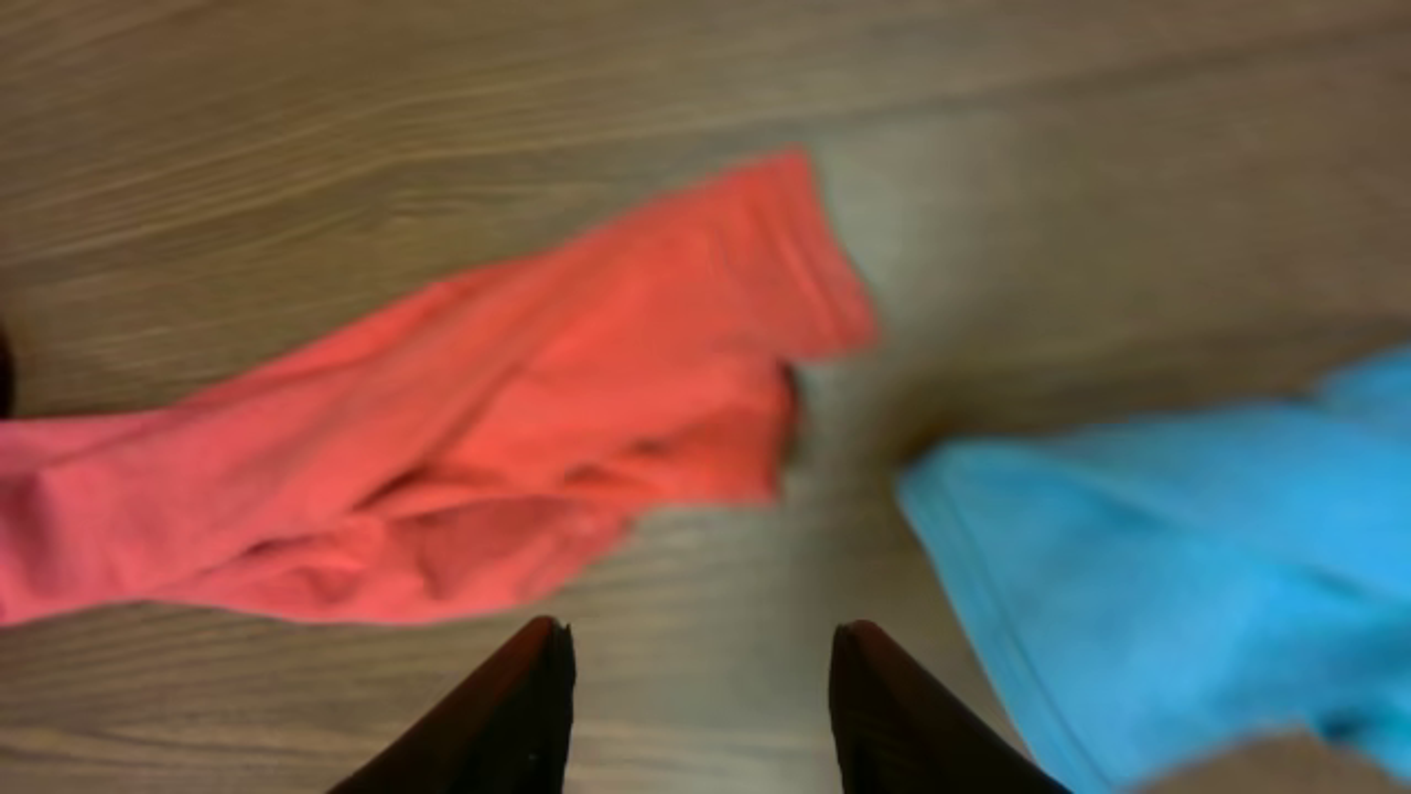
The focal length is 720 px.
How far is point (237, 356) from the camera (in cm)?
29.4
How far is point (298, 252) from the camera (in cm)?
28.3
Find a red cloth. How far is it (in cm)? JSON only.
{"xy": [389, 484], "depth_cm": 24.9}
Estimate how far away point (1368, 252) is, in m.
0.20
